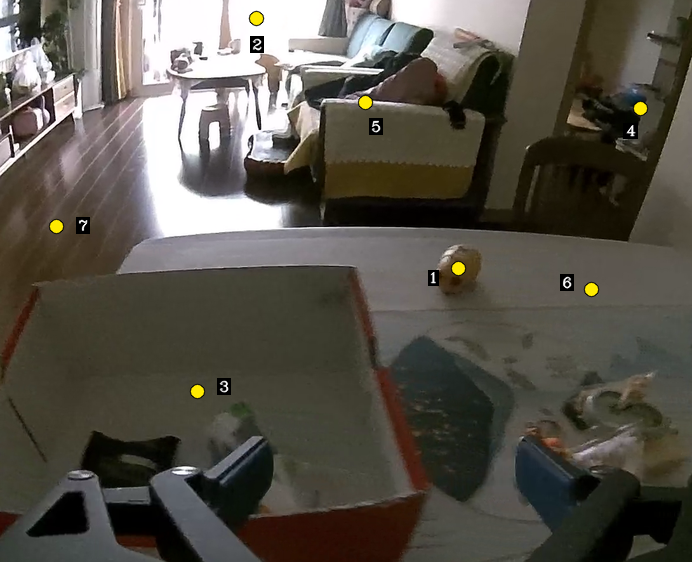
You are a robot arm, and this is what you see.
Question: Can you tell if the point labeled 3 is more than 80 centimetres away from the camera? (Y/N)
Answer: N

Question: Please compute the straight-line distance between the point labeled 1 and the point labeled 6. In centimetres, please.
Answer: 22 centimetres

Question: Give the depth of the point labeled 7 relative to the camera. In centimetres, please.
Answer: 218 centimetres

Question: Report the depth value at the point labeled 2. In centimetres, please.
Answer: 414 centimetres

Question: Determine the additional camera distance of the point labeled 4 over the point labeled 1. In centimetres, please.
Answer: 264 centimetres

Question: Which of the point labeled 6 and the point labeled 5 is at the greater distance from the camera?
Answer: The point labeled 5

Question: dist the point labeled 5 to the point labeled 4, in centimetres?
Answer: 270 centimetres

